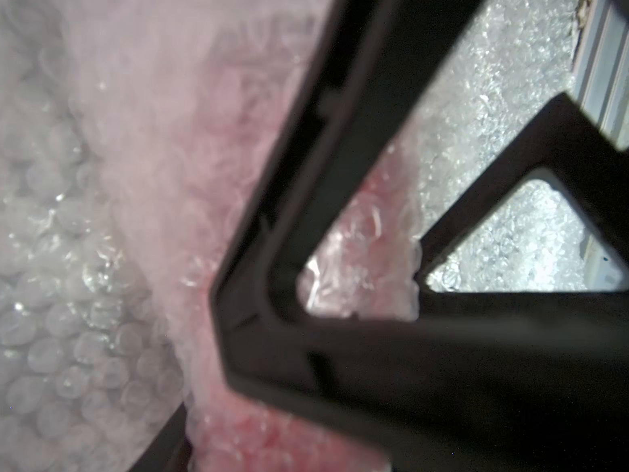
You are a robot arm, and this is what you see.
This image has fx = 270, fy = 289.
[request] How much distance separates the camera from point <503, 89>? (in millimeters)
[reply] approx. 154 millimeters
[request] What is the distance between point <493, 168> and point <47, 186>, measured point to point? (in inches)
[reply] approx. 5.3 inches
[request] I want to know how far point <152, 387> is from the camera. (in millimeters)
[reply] approx. 92 millimeters
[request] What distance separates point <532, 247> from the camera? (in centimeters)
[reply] approx. 18.5 centimeters
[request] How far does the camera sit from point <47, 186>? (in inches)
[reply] approx. 2.8 inches
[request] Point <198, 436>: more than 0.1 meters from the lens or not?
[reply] no
